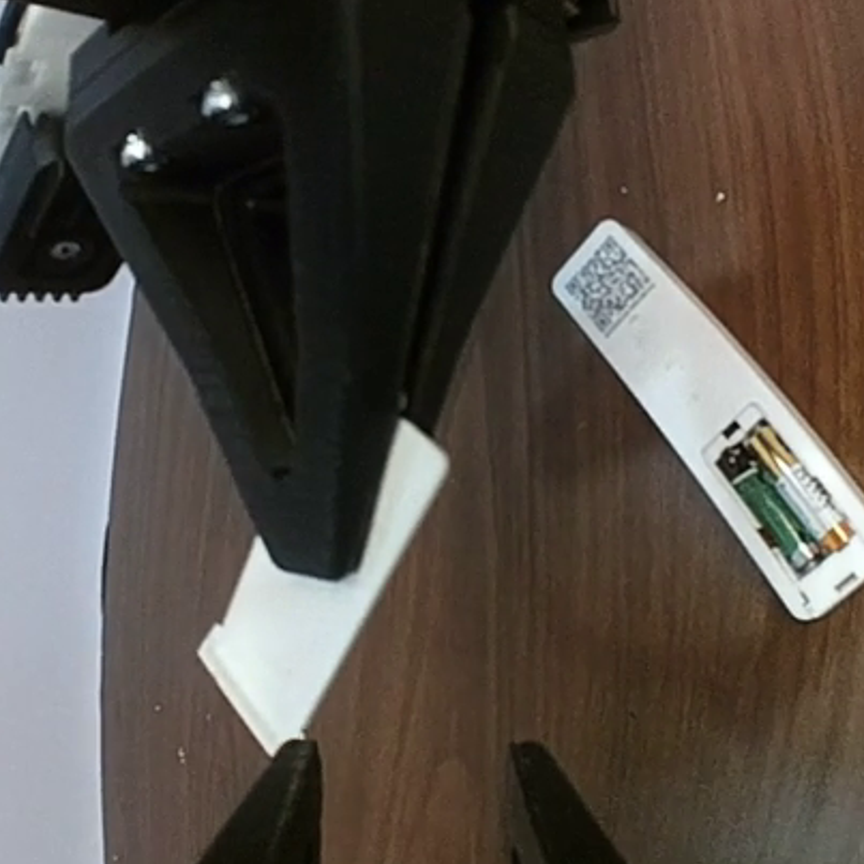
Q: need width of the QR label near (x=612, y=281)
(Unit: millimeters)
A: 25 millimeters.
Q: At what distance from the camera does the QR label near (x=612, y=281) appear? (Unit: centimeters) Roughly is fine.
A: 24 centimeters.
